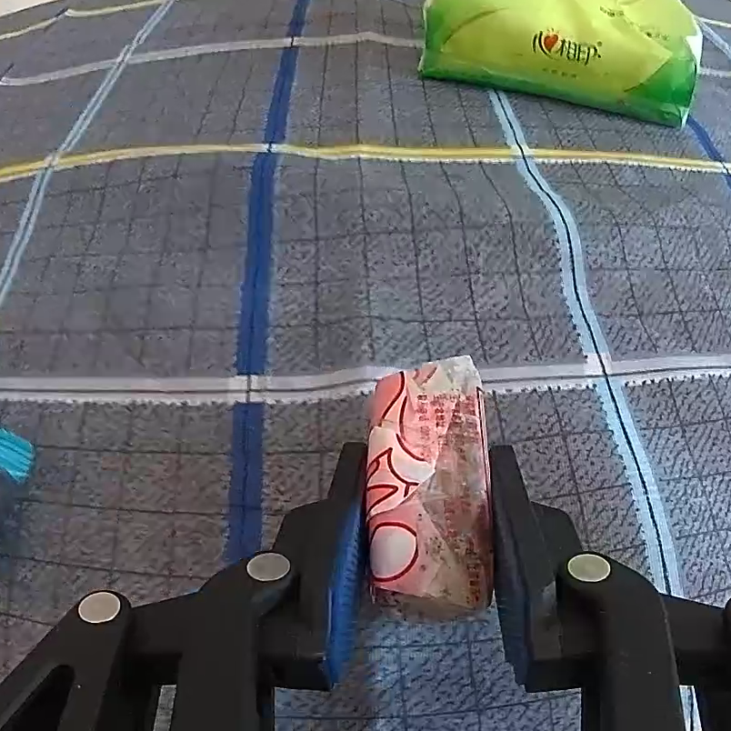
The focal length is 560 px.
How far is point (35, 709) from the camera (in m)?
0.044
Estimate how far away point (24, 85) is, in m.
0.260
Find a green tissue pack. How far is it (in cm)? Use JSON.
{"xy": [535, 17], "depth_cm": 22.4}
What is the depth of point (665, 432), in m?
0.150
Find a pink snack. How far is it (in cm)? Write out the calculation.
Position in the image: (429, 526)
Opposite edges: (366, 490), (488, 485)
Apparent span = √((488 - 366)² + (490 - 485)²) = 122 px
Real span ≈ 2.3 cm
Depth = focal length · real span / apparent span = 560 · 2.3 / 122 = 10.6 cm
